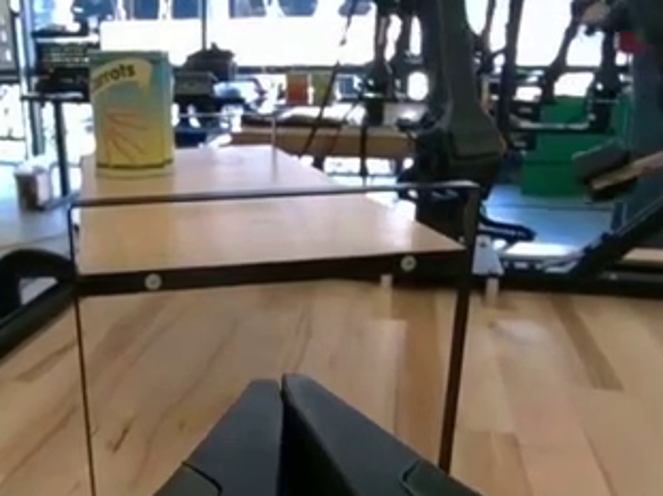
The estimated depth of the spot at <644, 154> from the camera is 51.0cm.
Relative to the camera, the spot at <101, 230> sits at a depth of 38.7cm.
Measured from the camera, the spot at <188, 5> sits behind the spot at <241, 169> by 354.1cm.
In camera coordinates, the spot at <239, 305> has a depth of 69.0cm.
